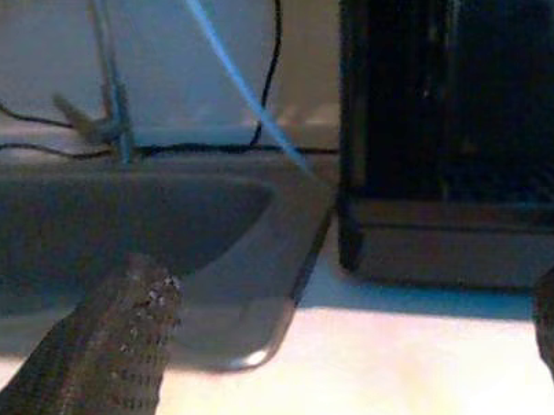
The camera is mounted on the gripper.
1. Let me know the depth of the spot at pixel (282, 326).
0.247 m
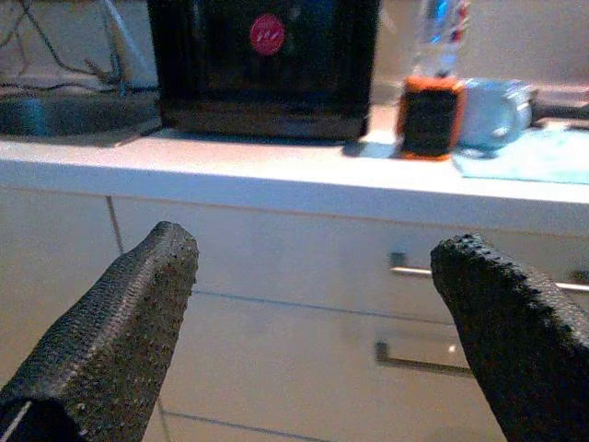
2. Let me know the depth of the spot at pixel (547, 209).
0.330 m
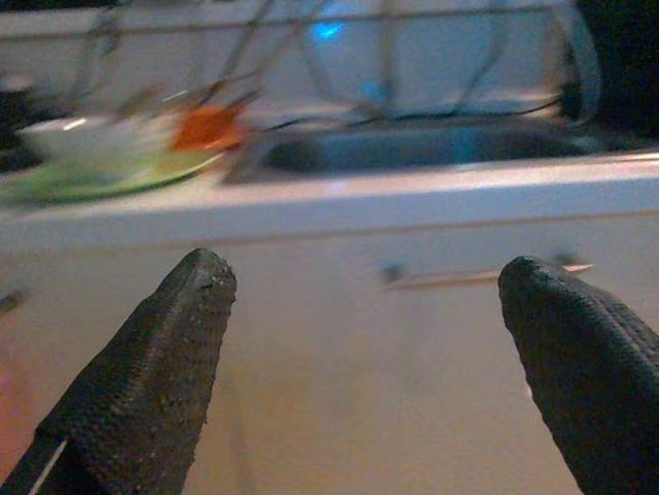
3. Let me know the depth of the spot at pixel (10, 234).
0.371 m
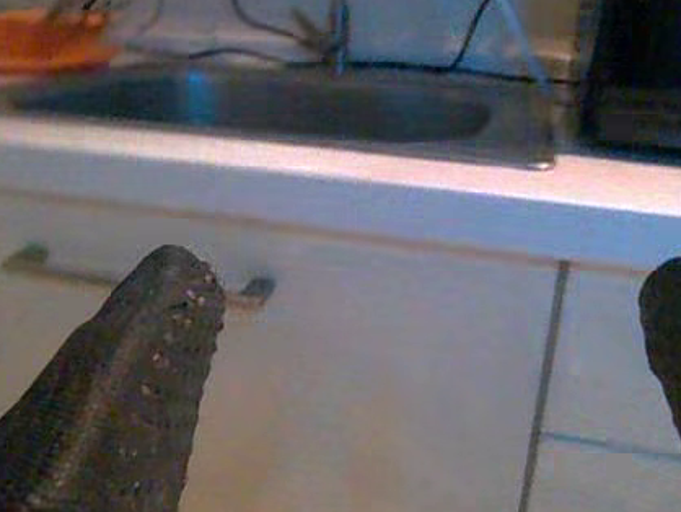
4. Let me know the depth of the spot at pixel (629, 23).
0.463 m
